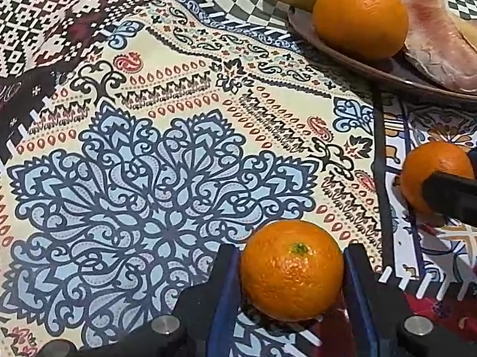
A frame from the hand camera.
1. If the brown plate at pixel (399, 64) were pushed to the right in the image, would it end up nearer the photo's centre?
No.
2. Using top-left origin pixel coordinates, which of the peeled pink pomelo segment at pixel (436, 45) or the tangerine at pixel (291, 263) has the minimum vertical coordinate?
The peeled pink pomelo segment.
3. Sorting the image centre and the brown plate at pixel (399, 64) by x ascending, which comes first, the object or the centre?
The centre.
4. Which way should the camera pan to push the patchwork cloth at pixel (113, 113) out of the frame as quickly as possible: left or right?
Right.
